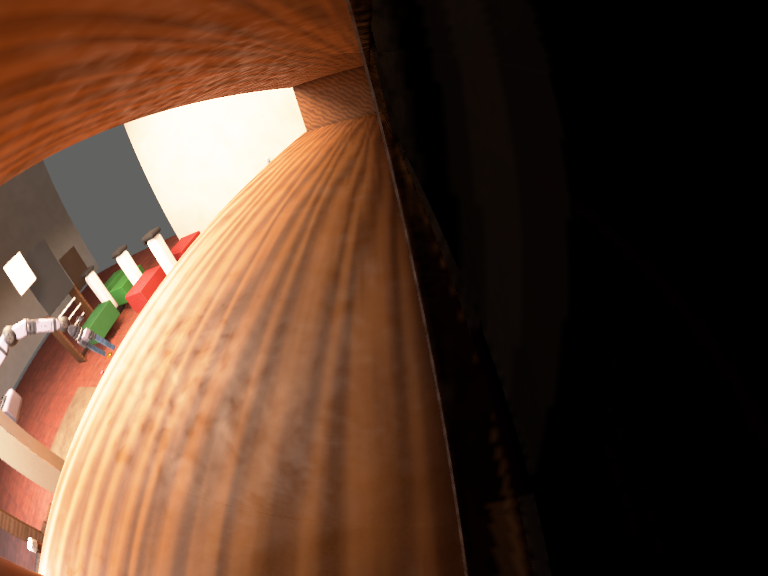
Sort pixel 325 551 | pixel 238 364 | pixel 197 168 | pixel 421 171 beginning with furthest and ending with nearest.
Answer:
1. pixel 197 168
2. pixel 421 171
3. pixel 238 364
4. pixel 325 551

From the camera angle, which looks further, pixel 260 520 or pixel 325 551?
pixel 260 520

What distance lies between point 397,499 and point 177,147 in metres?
4.422

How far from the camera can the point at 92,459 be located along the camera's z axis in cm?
24.5

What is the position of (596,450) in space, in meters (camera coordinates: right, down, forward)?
(0.183, 0.140, 0.186)

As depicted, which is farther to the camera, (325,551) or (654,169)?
(325,551)

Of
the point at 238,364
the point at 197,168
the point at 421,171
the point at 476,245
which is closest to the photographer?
the point at 238,364

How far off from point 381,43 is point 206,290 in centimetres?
163.5

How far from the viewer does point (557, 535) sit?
252 millimetres

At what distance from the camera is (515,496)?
17.7cm

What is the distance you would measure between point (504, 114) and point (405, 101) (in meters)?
1.010

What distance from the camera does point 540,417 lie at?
1.083ft

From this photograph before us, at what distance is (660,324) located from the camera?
4.45 inches

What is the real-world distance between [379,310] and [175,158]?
169.04 inches

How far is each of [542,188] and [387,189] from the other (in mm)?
493

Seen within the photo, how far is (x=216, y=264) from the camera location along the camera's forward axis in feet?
1.979

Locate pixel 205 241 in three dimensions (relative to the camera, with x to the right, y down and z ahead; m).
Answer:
(-0.512, -0.133, 0.749)

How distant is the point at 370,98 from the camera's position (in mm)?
2087

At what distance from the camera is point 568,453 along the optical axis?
243mm

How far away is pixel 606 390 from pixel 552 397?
12.3cm

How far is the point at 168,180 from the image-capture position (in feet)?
10.739

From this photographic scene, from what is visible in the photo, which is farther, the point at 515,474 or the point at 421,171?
the point at 421,171

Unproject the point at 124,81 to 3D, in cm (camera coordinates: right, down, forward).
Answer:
(-40.2, -32.0, 25.9)
